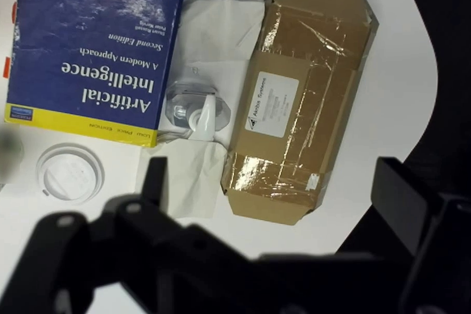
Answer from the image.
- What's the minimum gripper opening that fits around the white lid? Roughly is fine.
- 9 centimetres.
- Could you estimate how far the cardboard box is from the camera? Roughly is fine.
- 48 centimetres.
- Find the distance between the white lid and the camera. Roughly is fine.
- 52 centimetres.
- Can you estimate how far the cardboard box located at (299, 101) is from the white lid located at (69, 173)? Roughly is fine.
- 32 centimetres.
